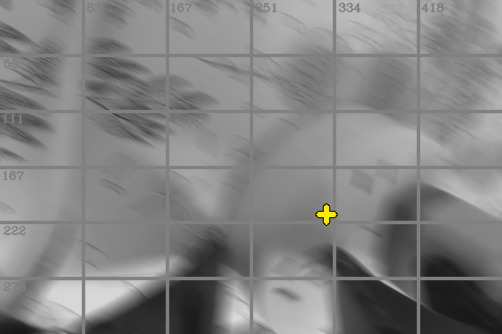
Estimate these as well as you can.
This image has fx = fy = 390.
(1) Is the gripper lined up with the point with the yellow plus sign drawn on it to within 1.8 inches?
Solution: Yes.
